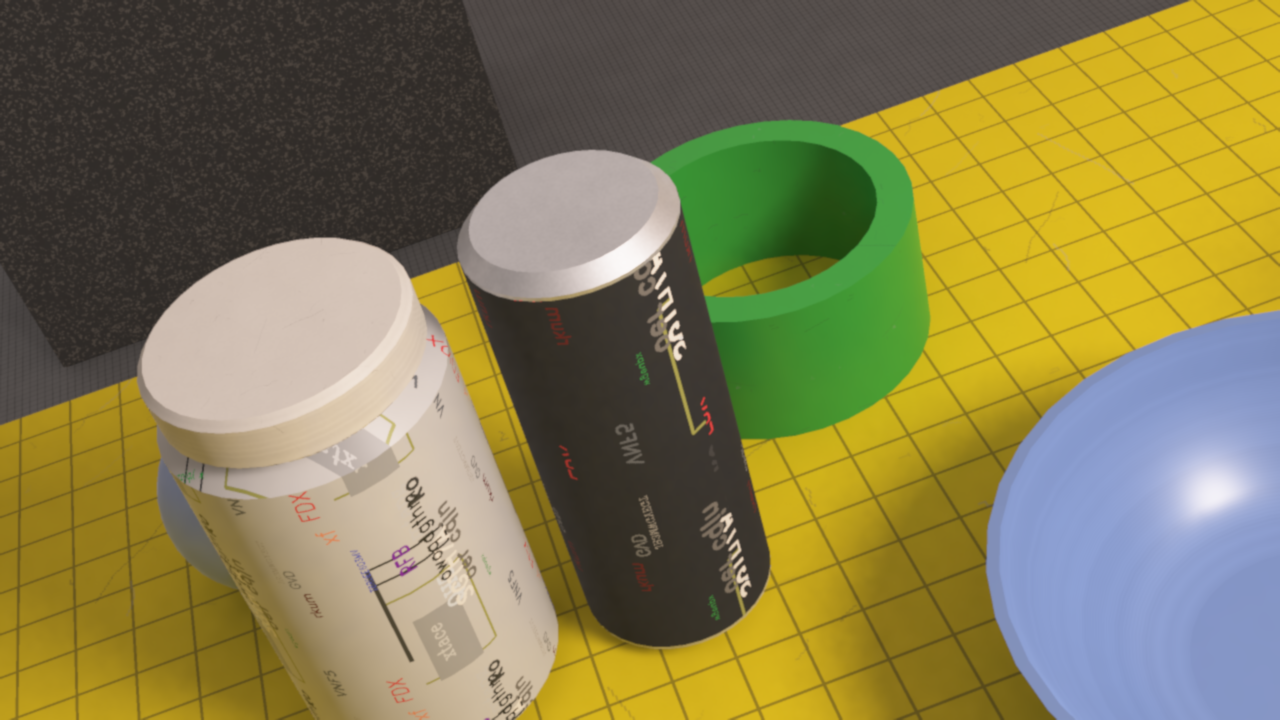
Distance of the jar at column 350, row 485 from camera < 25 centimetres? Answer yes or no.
no
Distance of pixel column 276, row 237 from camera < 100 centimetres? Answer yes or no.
no
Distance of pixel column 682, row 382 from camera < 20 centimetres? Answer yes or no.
no
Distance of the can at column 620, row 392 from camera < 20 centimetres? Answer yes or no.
no
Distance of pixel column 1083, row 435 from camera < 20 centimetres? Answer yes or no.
no
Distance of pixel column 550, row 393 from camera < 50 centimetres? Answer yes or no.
yes
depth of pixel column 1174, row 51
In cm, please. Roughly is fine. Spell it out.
sixty-one centimetres
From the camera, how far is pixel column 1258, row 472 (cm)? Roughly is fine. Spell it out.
forty-four centimetres
